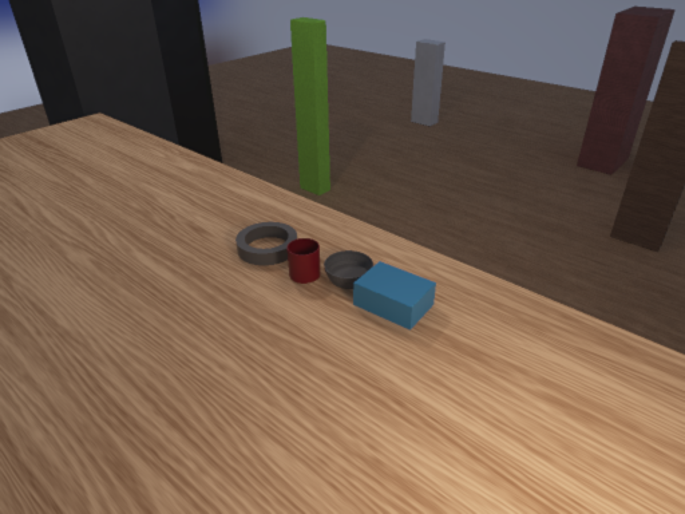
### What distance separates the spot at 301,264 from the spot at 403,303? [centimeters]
18

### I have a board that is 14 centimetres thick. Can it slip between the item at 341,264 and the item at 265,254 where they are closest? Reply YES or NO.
NO

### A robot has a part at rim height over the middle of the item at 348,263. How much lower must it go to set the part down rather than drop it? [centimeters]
2

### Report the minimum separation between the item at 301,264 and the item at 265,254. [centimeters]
3

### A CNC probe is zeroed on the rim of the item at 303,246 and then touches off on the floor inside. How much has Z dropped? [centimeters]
5

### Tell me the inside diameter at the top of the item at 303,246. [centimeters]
5

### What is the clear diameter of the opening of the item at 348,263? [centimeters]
8

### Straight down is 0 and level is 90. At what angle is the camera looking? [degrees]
57

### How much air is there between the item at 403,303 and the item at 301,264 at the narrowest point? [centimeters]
8

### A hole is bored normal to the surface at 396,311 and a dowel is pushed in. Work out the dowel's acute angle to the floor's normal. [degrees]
90

